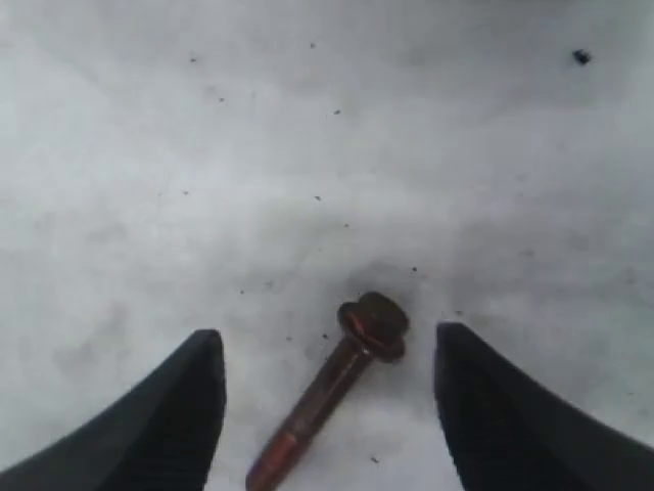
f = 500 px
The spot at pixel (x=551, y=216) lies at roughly 13.4 cm from the camera.
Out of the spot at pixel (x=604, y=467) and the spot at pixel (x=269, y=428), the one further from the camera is the spot at pixel (x=269, y=428).
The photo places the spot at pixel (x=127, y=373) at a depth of 15.5 cm.
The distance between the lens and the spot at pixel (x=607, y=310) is 13.8 cm.
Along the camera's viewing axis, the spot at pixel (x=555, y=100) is 12.8 cm out.
